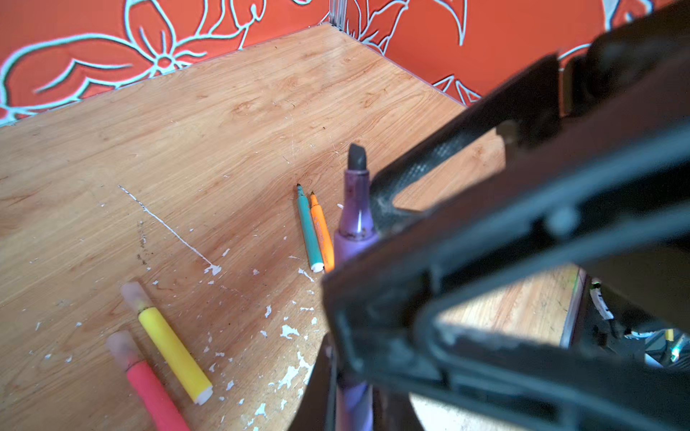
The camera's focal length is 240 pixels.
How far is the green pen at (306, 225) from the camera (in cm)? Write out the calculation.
True size ~ 12.1 cm
Opposite edges: (297, 184), (318, 272)
Size in pixels = sqrt((318 - 297)**2 + (272 - 184)**2) = 90 px
Depth = focal length * true size / size in pixels = 240 * 12.1 / 90 = 32.3 cm
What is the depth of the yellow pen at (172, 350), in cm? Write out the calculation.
True size ~ 13.5 cm
Opposite edges: (125, 284), (207, 399)
Size in pixels = sqrt((207 - 125)**2 + (399 - 284)**2) = 141 px
Depth = focal length * true size / size in pixels = 240 * 13.5 / 141 = 23.0 cm
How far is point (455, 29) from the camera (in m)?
0.534
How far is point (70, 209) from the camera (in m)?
0.285
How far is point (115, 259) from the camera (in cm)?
26.4
